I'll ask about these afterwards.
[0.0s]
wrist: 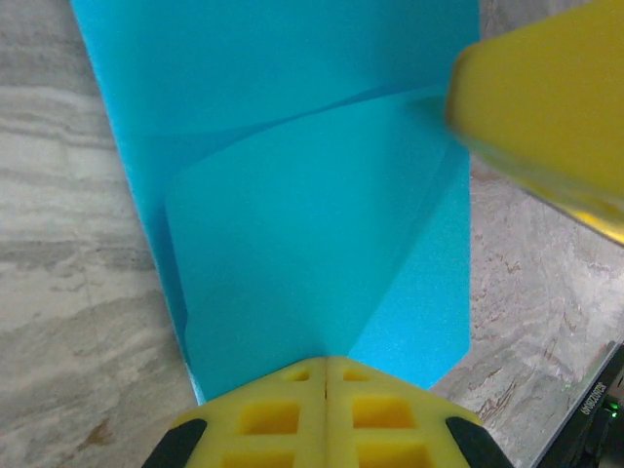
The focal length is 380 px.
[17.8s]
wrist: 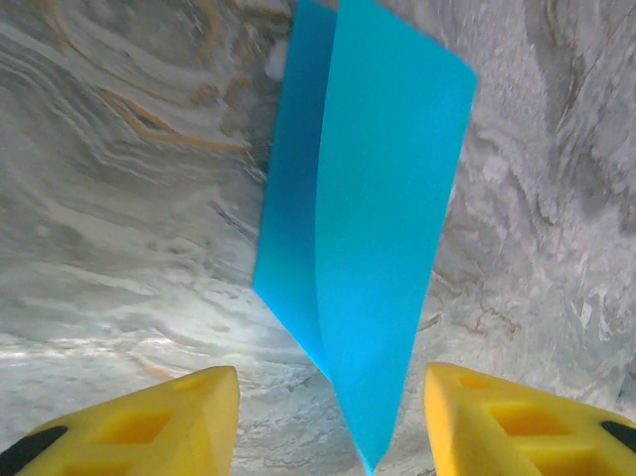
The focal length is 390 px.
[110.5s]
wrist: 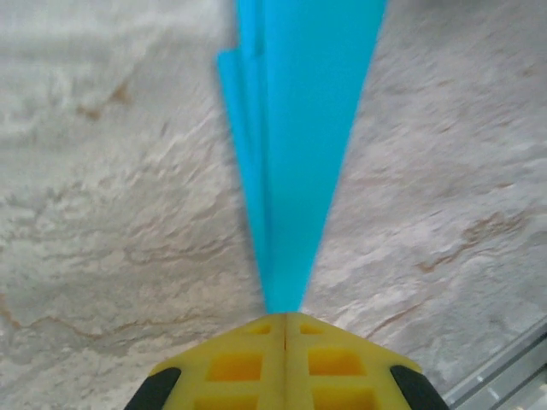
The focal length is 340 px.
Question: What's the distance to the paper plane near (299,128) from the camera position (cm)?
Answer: Looks like 9.4 cm.

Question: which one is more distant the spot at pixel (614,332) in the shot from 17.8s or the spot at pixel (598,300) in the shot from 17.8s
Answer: The spot at pixel (614,332) in the shot from 17.8s.

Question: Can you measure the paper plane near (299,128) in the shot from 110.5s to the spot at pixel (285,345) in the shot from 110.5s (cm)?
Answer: Roughly 5.6 cm in a straight line.

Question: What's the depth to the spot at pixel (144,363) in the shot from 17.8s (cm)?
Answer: Roughly 12.6 cm.

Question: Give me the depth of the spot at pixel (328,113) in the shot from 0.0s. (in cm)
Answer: I'd say 7.9 cm.

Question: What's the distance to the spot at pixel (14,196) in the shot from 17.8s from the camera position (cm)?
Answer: Depth: 9.5 cm.

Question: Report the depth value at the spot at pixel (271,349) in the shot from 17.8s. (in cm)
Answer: I'd estimate 15.5 cm.

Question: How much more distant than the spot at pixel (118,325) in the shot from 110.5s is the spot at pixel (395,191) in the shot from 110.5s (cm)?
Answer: 3.2 cm.

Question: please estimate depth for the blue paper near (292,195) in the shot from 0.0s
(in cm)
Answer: I'd estimate 7.7 cm.

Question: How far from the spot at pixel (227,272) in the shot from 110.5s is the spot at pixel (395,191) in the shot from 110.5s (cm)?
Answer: About 6.5 cm.

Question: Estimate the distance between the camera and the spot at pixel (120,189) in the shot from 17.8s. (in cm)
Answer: Around 10.8 cm.

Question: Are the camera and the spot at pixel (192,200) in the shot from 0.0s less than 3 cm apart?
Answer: no

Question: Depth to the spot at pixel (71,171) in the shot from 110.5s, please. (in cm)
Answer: Around 7.4 cm.

